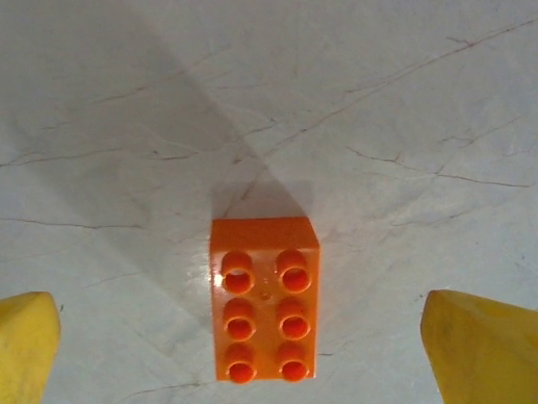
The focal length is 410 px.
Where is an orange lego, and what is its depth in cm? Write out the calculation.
Position in the image: (263, 259)
Opposite edges: (264, 219), (264, 379)
Size in pixels = 379 - 219 = 160 px
Actual size ~ 5.0 cm
Depth = focal length * actual size / size in pixels = 410 * 5.0 / 160 = 12.8 cm
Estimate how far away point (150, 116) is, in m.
0.12
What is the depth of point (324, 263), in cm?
13.8
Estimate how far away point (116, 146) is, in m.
0.13
